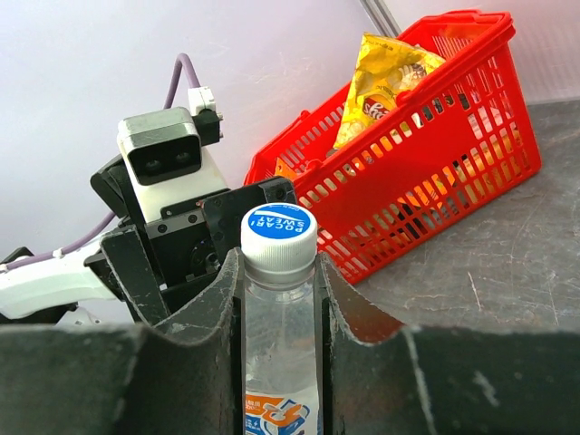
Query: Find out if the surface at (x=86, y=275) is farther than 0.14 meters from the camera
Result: Yes.
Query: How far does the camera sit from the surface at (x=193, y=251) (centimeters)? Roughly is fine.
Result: Approximately 23 centimeters.
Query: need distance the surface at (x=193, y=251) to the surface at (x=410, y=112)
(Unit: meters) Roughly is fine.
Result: Approximately 0.35 meters.
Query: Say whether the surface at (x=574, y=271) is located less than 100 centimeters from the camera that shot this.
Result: Yes.
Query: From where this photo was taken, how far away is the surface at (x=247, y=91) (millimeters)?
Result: Approximately 764 millimeters.
